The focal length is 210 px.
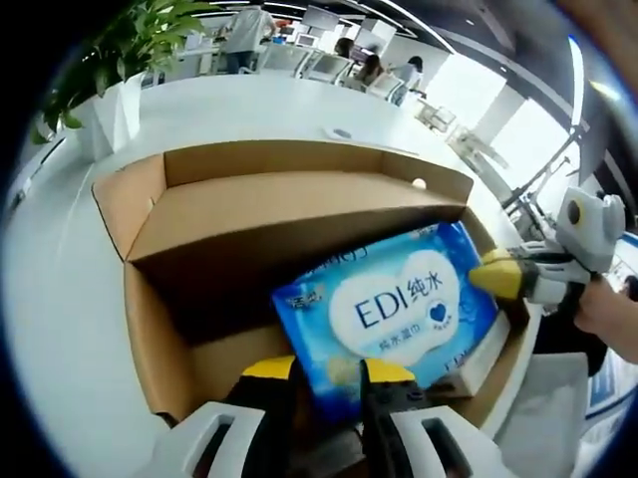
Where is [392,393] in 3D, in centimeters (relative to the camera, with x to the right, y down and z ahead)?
(2.6, 5.4, 7.2)

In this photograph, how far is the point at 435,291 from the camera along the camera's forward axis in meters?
0.145

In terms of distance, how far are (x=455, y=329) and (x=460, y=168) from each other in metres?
0.725

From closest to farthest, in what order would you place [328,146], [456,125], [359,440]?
[359,440] < [328,146] < [456,125]

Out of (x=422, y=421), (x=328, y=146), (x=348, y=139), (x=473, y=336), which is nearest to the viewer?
(x=422, y=421)

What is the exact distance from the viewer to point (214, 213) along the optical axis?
102mm

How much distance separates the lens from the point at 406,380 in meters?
0.081

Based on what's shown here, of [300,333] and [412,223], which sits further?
[412,223]

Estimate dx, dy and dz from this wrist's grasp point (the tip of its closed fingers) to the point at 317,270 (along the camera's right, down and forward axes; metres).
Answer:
(-0.005, -0.045, 0.006)

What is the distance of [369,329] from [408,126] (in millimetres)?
813

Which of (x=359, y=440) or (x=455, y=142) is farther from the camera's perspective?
(x=455, y=142)

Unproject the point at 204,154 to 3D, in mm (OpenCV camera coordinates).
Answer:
(-127, -109, 167)

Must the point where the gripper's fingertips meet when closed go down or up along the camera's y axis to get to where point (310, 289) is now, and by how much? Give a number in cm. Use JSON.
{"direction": "up", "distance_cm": 3.4}

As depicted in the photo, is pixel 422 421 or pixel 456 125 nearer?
pixel 422 421

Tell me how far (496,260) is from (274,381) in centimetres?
19.6

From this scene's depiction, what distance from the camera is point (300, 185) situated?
16.6 centimetres

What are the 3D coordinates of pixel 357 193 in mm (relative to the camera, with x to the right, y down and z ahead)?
(21, -53, 157)

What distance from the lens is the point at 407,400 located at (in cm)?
6.5

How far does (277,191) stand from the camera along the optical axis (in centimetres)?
14.4

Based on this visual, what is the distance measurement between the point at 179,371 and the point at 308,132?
398 millimetres

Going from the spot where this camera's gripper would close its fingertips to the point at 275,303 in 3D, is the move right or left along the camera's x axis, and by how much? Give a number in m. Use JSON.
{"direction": "left", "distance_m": 0.031}

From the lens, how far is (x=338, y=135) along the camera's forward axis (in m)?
0.370

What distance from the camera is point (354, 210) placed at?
12.0cm

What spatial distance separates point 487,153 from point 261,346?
16.021 ft

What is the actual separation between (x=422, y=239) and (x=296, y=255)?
0.337ft

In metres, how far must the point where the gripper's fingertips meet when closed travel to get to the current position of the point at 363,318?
0.028

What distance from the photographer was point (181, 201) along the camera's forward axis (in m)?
0.120
